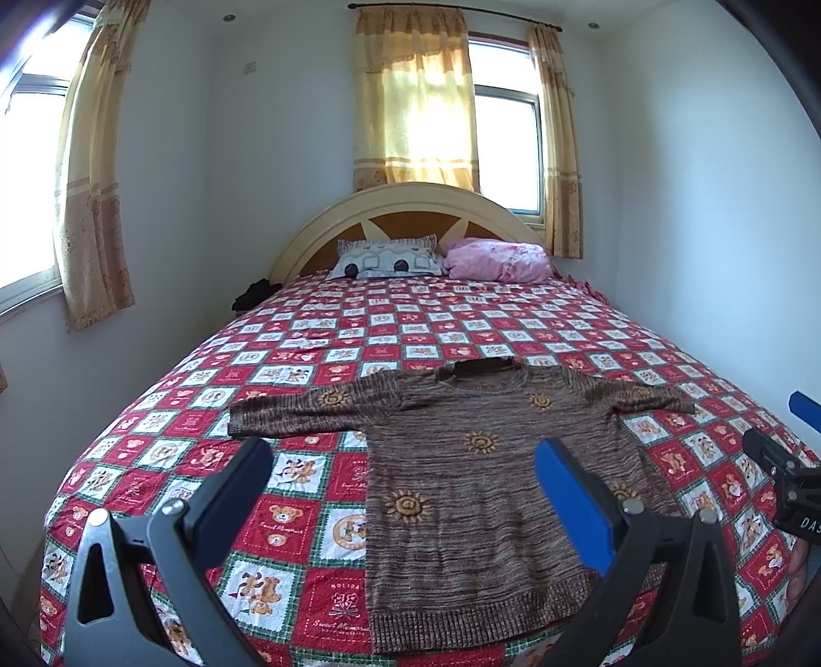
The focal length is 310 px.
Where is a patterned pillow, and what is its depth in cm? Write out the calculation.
Position in the image: (385, 258)
Endpoints: (338, 259), (440, 255)
Size in pixels = √((440 − 338)² + (259 − 255)²) = 102 px
Real size ≈ 58.5 cm
Depth = focal length × real size / size in pixels = 310 × 58.5 / 102 = 177.8 cm
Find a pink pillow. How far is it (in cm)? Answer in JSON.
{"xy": [494, 258], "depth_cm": 155.1}
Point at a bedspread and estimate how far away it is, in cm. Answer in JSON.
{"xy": [318, 492], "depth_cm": 36.4}
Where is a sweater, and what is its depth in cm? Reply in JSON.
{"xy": [476, 488], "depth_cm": 36.0}
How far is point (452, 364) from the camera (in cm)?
62.5
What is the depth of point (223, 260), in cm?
193.9
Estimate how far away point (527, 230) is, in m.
1.824
